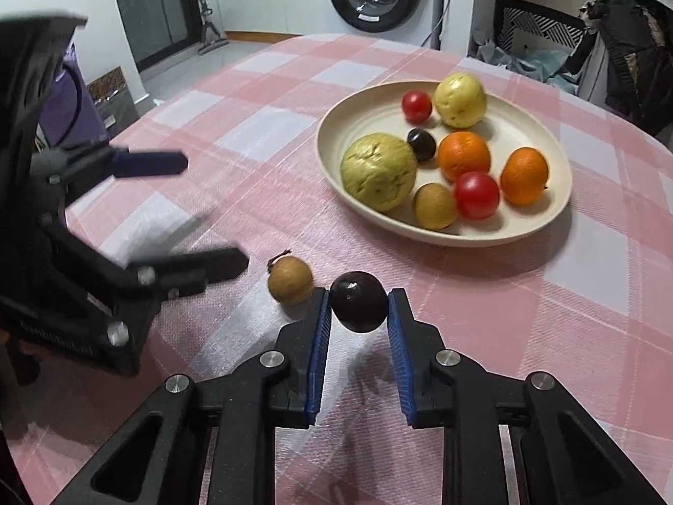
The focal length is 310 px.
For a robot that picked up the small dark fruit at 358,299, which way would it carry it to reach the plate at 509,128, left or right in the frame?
right
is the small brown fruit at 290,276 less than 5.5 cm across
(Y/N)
Y
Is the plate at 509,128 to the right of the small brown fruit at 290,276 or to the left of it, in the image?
right
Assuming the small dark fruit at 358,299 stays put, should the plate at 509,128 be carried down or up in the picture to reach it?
down
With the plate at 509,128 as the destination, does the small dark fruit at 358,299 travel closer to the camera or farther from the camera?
farther
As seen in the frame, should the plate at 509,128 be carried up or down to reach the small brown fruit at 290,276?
down
